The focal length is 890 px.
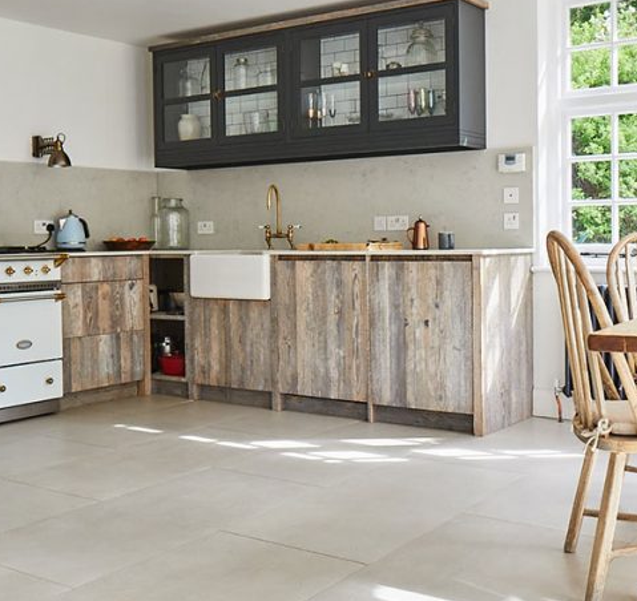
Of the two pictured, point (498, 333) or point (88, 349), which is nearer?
point (498, 333)

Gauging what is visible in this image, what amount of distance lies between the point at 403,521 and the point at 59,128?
395cm

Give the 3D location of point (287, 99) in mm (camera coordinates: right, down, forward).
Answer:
(-192, -1260, 5501)

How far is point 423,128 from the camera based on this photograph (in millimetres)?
4963

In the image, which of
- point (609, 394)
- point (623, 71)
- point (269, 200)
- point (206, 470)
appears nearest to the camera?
point (609, 394)

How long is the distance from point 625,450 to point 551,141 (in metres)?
3.10

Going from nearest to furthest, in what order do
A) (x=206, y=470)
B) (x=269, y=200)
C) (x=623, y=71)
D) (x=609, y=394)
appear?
(x=609, y=394) < (x=206, y=470) < (x=623, y=71) < (x=269, y=200)

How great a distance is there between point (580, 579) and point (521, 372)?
2.37 meters

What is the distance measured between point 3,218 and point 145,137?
4.38ft

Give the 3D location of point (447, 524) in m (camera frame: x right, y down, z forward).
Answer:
(0.45, 0.79, 3.14)

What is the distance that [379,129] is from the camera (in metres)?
5.12

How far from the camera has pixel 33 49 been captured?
5.83 m

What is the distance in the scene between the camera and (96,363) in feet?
18.3

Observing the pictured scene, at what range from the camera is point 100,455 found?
429 cm

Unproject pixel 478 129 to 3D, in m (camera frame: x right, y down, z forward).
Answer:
(0.92, -0.98, 5.02)

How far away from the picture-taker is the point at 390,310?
4.74 meters

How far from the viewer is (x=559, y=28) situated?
198 inches

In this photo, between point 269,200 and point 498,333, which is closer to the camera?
point 498,333

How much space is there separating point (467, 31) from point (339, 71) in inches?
32.6

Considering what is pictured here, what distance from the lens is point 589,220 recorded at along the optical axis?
503cm

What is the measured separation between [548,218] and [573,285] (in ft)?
8.93

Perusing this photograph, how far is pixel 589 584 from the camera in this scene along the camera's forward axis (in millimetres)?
2392

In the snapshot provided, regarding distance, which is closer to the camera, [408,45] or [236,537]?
[236,537]
